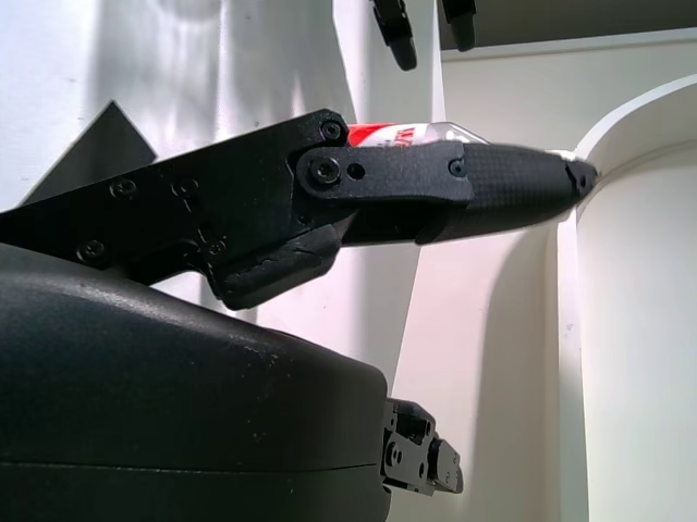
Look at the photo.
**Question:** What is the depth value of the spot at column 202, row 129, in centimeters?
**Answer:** 21.3 centimeters

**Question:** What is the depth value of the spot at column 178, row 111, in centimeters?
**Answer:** 19.7 centimeters

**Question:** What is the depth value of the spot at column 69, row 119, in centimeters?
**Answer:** 14.9 centimeters

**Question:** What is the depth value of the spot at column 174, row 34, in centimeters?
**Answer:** 19.4 centimeters

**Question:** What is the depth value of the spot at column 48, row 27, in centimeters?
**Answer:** 14.2 centimeters

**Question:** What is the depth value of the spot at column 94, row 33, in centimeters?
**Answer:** 15.7 centimeters

